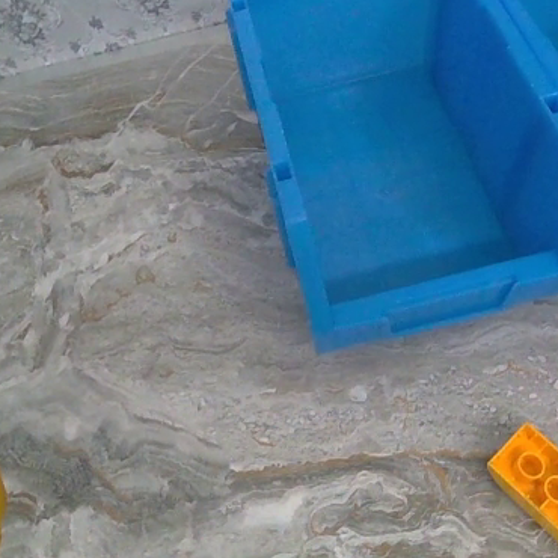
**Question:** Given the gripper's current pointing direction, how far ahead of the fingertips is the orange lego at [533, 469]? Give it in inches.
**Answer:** Around 6.4 inches to go.

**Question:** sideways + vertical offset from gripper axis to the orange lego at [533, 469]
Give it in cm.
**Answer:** Go 12.7 centimeters to the right and 15.7 centimeters down.

